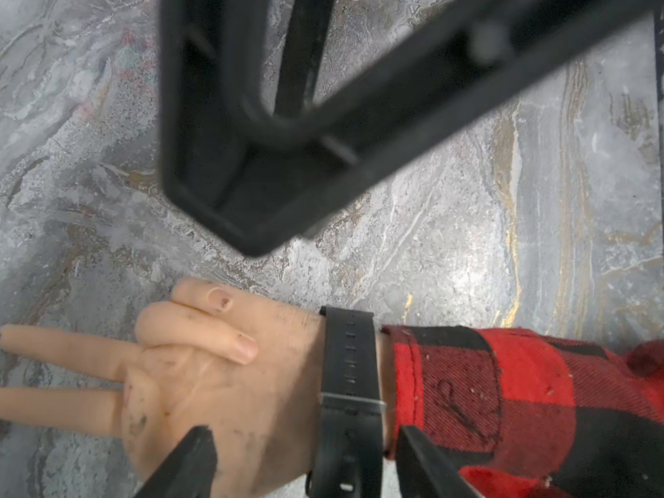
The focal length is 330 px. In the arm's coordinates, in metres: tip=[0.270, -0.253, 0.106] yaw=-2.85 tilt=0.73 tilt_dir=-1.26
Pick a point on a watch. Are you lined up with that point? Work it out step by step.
Watch: pixel (345, 477)
Spot straight below the gripper: (307, 440)
Offset right in the image ≈ 0.011 m
Offset up in the image ≈ -0.009 m
Image right, in the arm's axes = (cos(yaw), sin(yaw)) = (cos(-2.85), sin(-2.85)) = (-0.958, -0.287)
Image up, in the arm's axes = (-sin(yaw), cos(yaw)) = (0.287, -0.958)
Move = offset right * image right + offset up * image up = 0.011 * (-0.958, -0.287) + (-0.009) * (0.287, -0.958) = (-0.013, 0.005) m
Goal = tip + move = (0.270, -0.253) + (-0.013, 0.005) = (0.257, -0.248) m
Distance to move = sqrt((-0.013)^2 + 0.005^2) = 0.014 m
Lined up (within 0.02 m)? 0.014 < 0.02, so yes
